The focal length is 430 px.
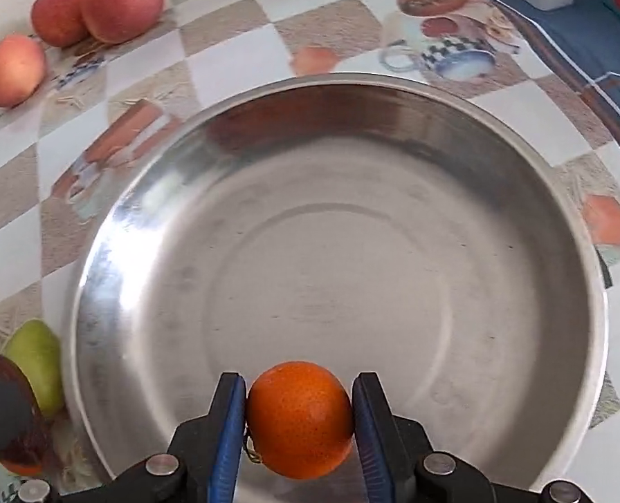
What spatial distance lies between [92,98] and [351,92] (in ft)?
0.686

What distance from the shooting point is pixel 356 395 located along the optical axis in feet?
0.376

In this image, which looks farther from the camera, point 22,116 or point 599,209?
point 22,116

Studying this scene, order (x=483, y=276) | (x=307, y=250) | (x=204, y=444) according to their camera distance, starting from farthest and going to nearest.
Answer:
1. (x=307, y=250)
2. (x=483, y=276)
3. (x=204, y=444)

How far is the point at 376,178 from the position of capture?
0.699 ft

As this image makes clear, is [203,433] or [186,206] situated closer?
[203,433]

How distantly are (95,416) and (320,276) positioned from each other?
0.121 m

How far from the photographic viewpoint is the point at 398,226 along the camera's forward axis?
0.664 feet

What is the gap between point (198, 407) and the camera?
0.179 meters

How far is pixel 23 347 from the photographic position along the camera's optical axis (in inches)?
6.78

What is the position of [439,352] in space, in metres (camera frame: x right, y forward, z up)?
(0.056, 0.173, -0.043)

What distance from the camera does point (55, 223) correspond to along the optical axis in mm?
244

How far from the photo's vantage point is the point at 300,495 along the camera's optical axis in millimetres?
156

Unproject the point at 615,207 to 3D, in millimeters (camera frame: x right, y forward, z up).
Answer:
(162, 182, 26)

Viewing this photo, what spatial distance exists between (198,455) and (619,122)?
272 mm

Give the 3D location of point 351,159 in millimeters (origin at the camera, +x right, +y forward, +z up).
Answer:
(22, 219, 48)

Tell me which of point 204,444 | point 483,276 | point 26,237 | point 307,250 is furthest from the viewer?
point 26,237

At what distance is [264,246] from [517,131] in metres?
0.155

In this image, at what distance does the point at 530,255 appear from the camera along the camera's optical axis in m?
0.173

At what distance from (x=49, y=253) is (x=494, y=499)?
0.881 feet

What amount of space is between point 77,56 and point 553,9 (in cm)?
43.2

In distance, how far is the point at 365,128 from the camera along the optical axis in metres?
0.215

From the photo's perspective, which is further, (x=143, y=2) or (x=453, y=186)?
(x=143, y=2)
